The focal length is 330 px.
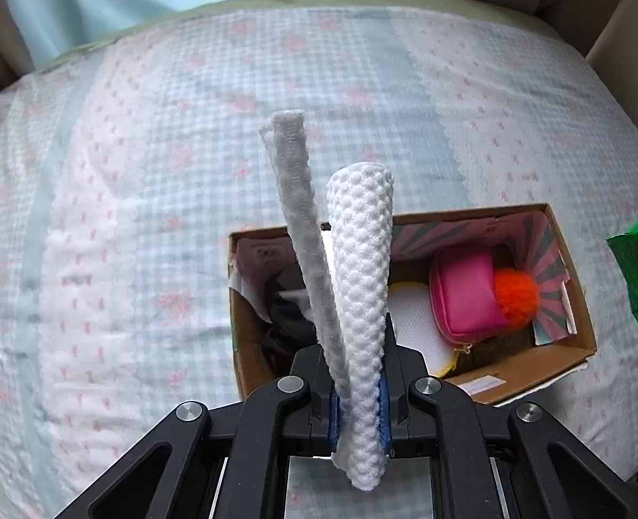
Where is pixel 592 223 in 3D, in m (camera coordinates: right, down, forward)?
(0.413, -0.048, 0.373)

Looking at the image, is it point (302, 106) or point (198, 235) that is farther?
point (302, 106)

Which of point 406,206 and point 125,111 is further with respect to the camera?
point 125,111

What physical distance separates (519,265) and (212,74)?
528 millimetres

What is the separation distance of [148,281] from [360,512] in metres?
0.34

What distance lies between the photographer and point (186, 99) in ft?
1.44

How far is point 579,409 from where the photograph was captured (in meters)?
0.29

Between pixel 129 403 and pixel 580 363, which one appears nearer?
pixel 580 363

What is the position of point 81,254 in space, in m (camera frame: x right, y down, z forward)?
(-0.323, -0.001, 0.361)

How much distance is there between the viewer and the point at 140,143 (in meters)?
0.41

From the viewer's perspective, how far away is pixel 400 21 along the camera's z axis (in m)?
0.50

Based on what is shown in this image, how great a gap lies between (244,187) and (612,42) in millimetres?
1065

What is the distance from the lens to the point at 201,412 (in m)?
0.07

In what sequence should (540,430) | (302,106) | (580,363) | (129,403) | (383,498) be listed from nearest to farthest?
1. (540,430)
2. (580,363)
3. (383,498)
4. (129,403)
5. (302,106)

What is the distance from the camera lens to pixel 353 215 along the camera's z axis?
0.09 m

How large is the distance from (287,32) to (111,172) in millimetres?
370

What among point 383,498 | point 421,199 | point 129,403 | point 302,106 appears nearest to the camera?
point 383,498

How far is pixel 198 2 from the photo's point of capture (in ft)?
2.26

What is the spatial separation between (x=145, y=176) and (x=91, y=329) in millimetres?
213

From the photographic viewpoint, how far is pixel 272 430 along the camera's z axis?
0.216 feet

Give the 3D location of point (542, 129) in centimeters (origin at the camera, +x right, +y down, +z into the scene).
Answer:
(36.9, -21.5, 42.7)

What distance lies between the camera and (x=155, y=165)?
15.86 inches
